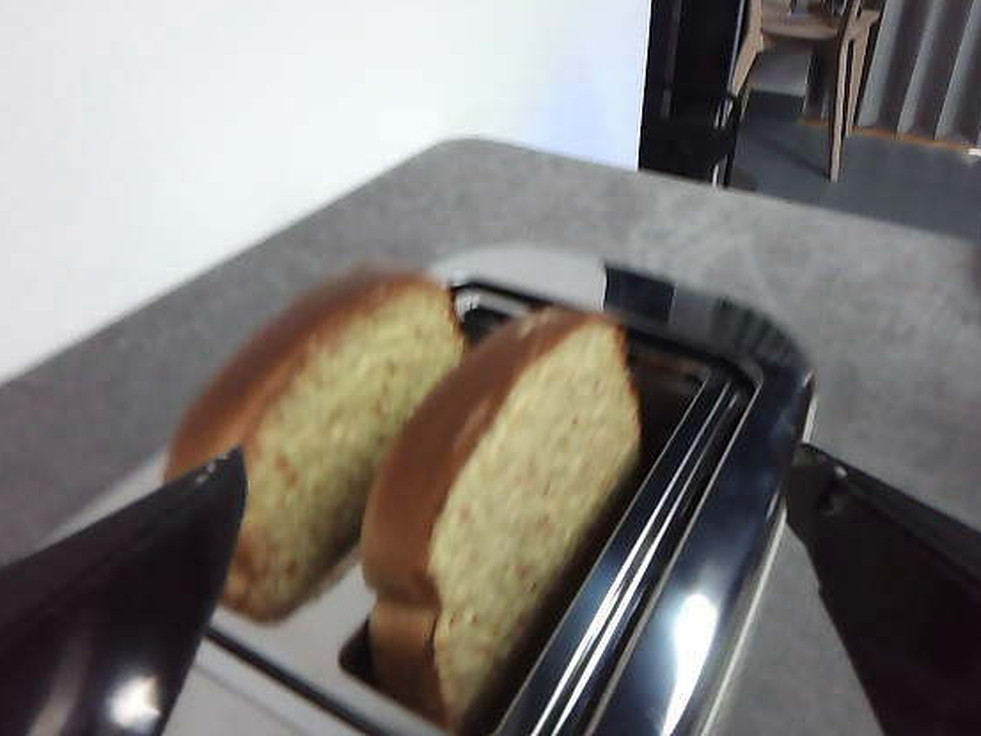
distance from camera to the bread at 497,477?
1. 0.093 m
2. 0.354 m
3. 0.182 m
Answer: 3.
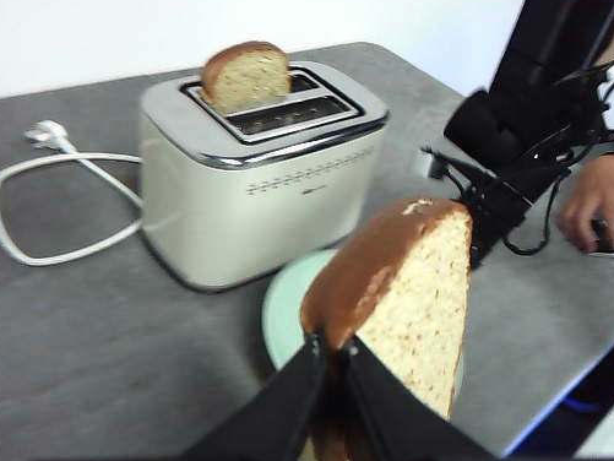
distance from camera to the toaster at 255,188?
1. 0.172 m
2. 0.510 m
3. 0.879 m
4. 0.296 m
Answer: 2.
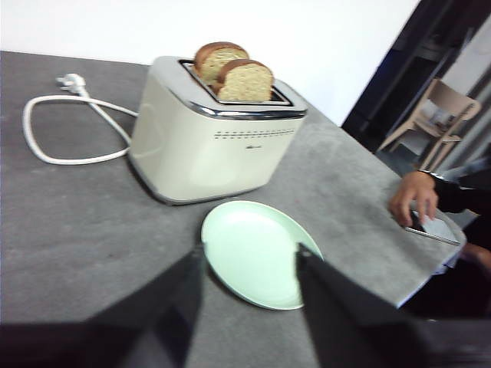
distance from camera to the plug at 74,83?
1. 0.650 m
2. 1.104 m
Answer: 1.
